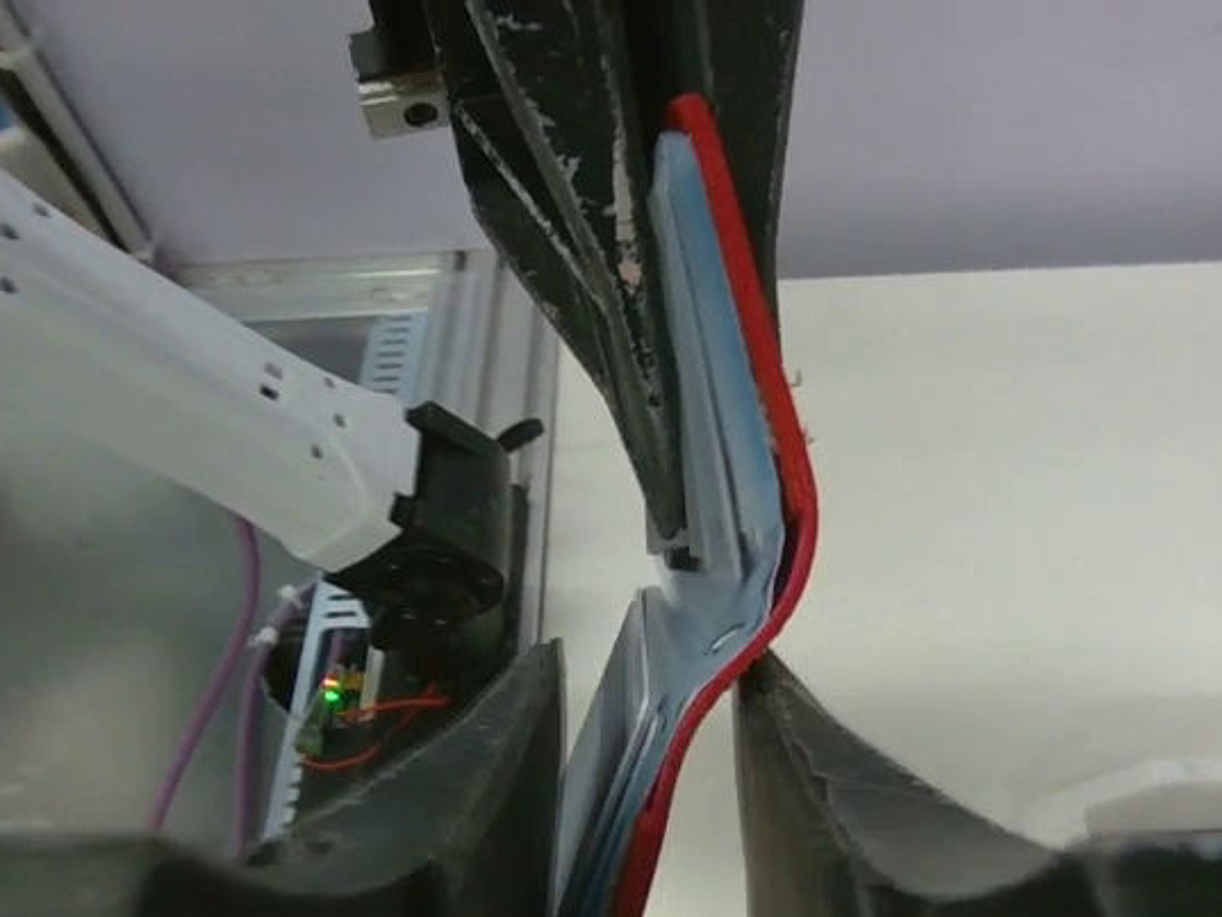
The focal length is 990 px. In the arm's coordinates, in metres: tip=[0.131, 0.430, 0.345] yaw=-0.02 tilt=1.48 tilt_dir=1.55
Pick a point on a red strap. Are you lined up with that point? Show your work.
Red strap: at (688, 114)
Spot straight below the gripper: (649, 659)
Offset right in the picture ≈ 0.008 m
Offset up in the picture ≈ 0.047 m
Picture right, in the arm's axes = (cos(yaw), sin(yaw)) = (cos(-0.02), sin(-0.02)) = (1.000, -0.020)
Picture up, in the arm's axes = (-sin(yaw), cos(yaw)) = (0.020, 1.000)
Move = offset right · picture right + offset up · picture up = 0.008 · (1.000, -0.020) + 0.047 · (0.020, 1.000) = (0.009, 0.047) m
Goal = tip + move = (0.131, 0.430) + (0.009, 0.047) = (0.140, 0.477) m
Distance to move = √(0.009² + 0.047²) = 0.048 m
Lined up (within 0.02 m)? 0.048 ≥ 0.02, so no
